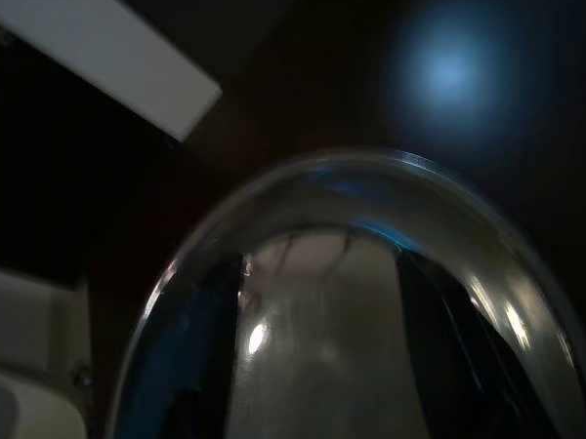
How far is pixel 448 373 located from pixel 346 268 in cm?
7.7

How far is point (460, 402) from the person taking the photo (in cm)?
7.1

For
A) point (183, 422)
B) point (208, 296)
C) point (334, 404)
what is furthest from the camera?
point (334, 404)

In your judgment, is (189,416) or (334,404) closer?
(189,416)

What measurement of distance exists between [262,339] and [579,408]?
0.323 ft

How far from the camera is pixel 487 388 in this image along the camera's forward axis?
6.8 centimetres

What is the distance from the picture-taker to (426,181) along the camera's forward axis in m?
0.145

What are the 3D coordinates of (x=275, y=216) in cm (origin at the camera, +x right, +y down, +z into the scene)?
(-0.8, -0.2, 17.2)

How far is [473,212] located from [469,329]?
69 millimetres

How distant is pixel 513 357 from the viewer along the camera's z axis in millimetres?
72

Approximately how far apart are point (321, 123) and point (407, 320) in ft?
0.704

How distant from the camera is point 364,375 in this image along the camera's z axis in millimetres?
132

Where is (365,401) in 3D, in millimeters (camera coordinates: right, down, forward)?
(23, 58, 129)

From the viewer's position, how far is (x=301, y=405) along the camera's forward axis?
13.7 cm

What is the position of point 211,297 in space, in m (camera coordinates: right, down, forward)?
(-0.019, 0.018, 0.090)

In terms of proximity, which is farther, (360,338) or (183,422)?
(360,338)

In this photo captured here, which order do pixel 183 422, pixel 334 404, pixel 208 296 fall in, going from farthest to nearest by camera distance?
pixel 334 404
pixel 208 296
pixel 183 422

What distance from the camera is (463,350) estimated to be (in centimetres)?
7.4

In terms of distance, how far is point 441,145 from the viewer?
0.218m

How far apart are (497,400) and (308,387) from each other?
0.083 m

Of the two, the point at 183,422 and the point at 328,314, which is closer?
the point at 183,422

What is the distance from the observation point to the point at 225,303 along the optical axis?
0.088m
